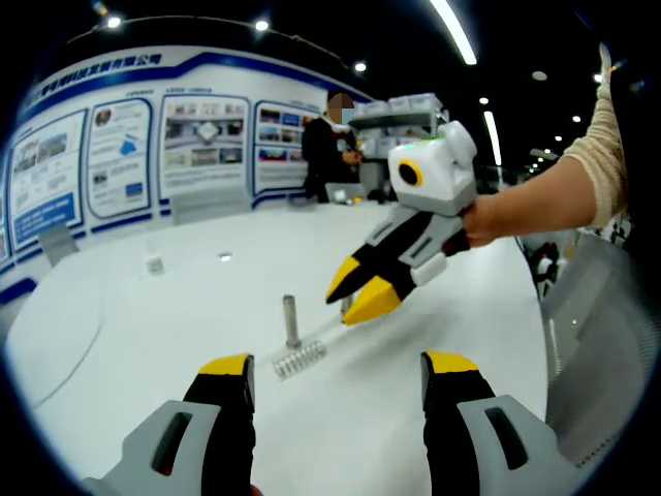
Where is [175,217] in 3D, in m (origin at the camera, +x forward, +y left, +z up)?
(0.801, 0.729, 0.166)

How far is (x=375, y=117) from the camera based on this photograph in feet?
7.666

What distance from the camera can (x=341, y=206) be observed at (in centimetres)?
130.0

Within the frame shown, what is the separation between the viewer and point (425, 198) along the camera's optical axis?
18.3 centimetres

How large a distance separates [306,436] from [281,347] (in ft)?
0.343

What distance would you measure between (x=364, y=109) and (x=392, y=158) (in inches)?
116.86

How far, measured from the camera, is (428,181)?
0.165 meters

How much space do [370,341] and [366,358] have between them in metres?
0.026

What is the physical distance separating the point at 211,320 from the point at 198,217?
0.857 meters

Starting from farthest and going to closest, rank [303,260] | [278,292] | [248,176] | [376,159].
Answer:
[376,159] > [248,176] > [303,260] > [278,292]

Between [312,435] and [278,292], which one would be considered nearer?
[312,435]

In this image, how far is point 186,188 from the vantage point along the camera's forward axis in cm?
164.4

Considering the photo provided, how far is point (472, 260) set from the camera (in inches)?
18.41

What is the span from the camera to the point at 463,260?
18.31 inches

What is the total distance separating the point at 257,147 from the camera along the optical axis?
205.7 cm

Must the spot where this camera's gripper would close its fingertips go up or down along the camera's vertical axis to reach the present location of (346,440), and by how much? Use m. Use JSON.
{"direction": "down", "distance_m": 0.074}

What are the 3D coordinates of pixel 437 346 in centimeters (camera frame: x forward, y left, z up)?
(20.6, -11.3, -10.2)

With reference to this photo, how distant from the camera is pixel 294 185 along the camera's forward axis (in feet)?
8.291

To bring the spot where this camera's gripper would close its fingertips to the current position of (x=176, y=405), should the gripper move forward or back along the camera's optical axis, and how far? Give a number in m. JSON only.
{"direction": "back", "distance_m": 0.066}

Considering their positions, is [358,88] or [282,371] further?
[358,88]

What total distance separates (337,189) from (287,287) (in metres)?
1.260

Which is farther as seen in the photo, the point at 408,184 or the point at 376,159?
the point at 376,159

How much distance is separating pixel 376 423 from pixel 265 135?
2.538 m

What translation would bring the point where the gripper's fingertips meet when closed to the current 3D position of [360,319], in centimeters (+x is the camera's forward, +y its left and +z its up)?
(5.7, -1.8, 0.5)

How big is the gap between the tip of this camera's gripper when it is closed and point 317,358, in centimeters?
9.4

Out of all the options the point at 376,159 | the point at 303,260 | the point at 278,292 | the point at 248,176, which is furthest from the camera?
the point at 376,159

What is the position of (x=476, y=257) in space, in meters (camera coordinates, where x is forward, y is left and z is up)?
(0.486, -0.372, -0.011)
